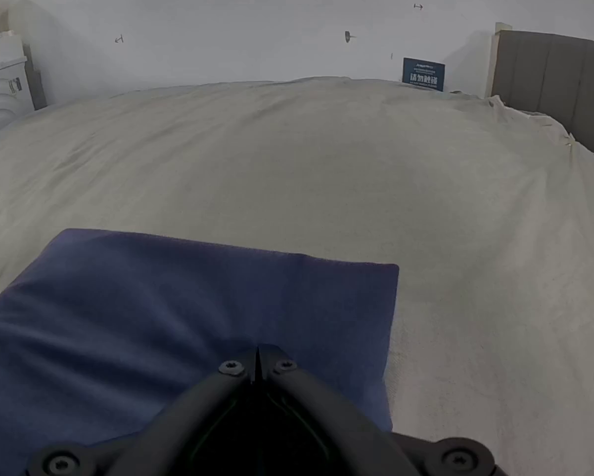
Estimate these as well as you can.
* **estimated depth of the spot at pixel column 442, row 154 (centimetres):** 34
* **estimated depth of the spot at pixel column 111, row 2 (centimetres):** 74
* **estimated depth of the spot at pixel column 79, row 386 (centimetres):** 9
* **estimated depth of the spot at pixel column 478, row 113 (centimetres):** 55
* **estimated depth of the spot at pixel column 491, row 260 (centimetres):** 19
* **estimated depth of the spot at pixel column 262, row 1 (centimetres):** 79
